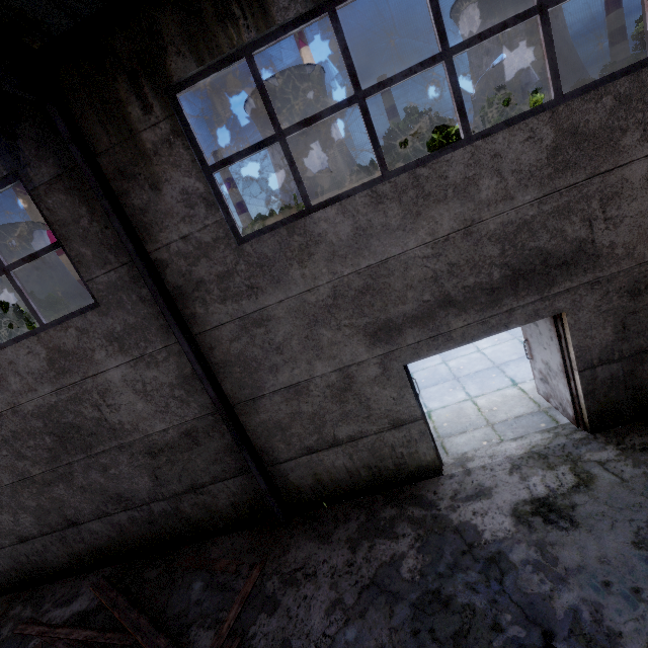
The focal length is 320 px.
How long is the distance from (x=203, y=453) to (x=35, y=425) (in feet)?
9.92

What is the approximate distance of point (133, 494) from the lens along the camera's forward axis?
6.12m

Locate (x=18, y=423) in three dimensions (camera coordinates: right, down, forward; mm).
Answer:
(-5443, 1778, 5777)

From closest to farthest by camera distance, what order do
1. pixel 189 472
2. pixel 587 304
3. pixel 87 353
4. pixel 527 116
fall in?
pixel 527 116, pixel 587 304, pixel 87 353, pixel 189 472

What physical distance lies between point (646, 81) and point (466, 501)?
591cm

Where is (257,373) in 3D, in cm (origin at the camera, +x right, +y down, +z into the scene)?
(-107, 79, 521)

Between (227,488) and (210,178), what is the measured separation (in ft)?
17.2

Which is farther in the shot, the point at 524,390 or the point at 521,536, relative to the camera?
the point at 524,390

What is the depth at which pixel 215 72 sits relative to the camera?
4.05 m

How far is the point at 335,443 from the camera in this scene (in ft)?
18.1

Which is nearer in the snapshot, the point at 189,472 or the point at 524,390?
the point at 189,472

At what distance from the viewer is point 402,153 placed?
24.0 metres

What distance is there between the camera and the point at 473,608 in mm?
3752

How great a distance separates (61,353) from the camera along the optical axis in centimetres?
530

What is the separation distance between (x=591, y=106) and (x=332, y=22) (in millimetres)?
3256

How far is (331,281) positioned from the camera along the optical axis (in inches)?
185

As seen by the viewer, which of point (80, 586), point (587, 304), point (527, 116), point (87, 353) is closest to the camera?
point (527, 116)

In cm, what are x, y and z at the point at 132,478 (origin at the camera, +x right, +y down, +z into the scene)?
(-356, 286, 601)

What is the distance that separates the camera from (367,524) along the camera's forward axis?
529 cm

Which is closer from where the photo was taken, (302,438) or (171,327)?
(171,327)

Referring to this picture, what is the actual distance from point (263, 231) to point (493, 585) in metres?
5.34

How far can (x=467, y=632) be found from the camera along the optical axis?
3.58 m

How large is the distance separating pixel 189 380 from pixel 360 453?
3124mm
